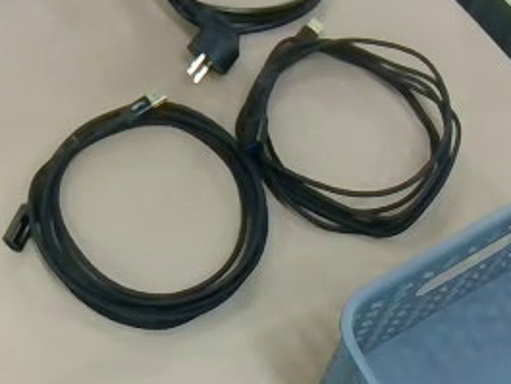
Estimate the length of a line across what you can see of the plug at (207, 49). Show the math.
Physical size ≈ 3.6 cm
Edges: (189, 48), (237, 51)
Apparent size = √((237 - 189)² + (51 - 48)²) = 48 px
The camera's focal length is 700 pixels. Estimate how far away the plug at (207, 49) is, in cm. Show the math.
Depth = focal length × physical size / apparent size = 700 × 3.6 / 48 = 52.5 cm
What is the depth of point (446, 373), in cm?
43.7
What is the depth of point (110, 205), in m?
0.484
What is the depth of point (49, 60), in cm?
53.6
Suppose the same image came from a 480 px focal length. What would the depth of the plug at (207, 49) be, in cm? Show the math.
Depth = focal length × physical size / apparent size = 480 × 3.6 / 48 = 36.0 cm
